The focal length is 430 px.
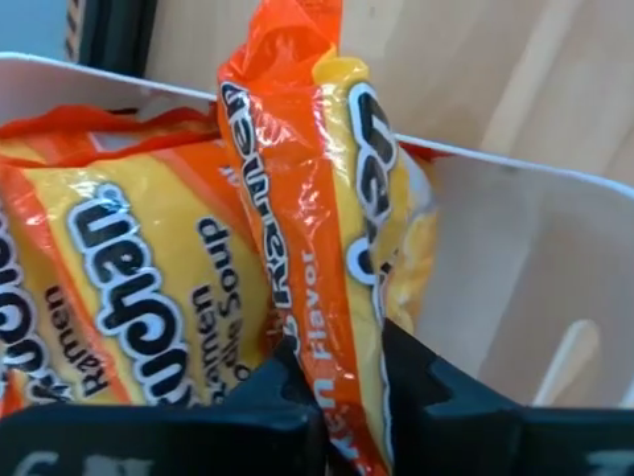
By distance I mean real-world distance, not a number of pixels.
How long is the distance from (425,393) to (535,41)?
144 mm

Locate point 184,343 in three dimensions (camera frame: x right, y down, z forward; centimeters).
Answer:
(-3.2, 2.6, 10.2)

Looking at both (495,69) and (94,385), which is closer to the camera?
(94,385)

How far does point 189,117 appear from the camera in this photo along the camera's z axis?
0.468 feet

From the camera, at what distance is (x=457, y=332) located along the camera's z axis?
0.624ft

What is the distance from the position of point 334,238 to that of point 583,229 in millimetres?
142

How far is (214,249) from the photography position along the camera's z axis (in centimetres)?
10.6

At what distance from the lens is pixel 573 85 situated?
15.6 centimetres

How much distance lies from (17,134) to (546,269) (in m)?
0.19

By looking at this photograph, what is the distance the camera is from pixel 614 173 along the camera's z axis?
0.16 m

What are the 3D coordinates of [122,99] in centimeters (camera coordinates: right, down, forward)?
(-6.8, -4.8, 14.5)

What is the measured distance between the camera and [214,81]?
0.18m

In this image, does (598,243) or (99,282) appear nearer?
(99,282)

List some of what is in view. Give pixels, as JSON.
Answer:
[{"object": "orange packet", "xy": [307, 198]}]

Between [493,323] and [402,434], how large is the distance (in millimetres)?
136

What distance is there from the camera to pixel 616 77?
15.3cm

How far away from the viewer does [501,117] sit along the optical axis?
0.16 m

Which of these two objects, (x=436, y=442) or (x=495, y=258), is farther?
(x=495, y=258)
